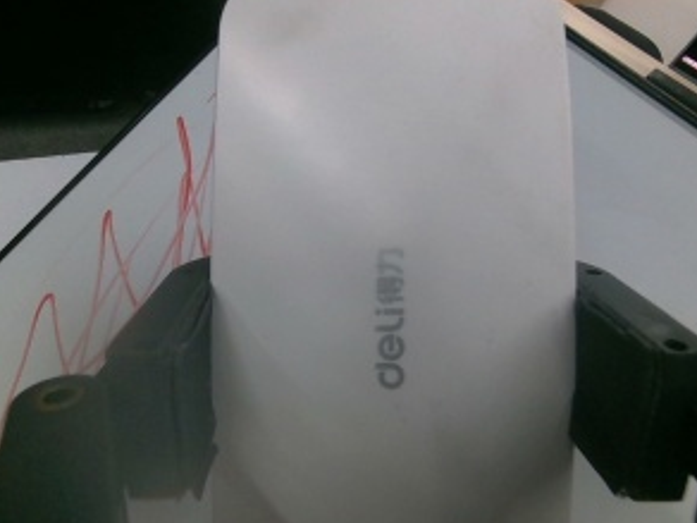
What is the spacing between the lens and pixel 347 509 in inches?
3.40

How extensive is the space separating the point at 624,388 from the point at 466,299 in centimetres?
2.6

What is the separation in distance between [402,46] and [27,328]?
162mm

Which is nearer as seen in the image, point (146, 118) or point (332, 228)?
point (332, 228)

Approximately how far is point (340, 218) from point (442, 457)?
0.140 feet

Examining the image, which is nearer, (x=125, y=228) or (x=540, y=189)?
(x=540, y=189)

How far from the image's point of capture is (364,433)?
0.280 ft

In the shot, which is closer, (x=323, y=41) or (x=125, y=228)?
(x=323, y=41)

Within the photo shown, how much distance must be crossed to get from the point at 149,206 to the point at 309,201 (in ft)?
0.357

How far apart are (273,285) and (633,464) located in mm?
59

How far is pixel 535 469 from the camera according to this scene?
87mm

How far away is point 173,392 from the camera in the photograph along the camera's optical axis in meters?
0.069

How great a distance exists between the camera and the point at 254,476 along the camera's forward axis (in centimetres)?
8.8

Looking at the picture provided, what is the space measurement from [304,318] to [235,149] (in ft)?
0.103

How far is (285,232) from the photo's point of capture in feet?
0.285

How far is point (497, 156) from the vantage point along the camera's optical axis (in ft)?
0.285

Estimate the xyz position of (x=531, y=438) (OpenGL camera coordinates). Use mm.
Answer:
(30, -29, -87)

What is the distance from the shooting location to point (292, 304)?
0.086 metres

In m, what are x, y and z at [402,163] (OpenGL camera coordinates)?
(0.009, 0.016, -0.087)

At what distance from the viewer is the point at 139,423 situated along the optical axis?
2.72 inches

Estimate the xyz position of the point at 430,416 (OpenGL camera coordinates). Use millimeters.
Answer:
(13, -25, -85)
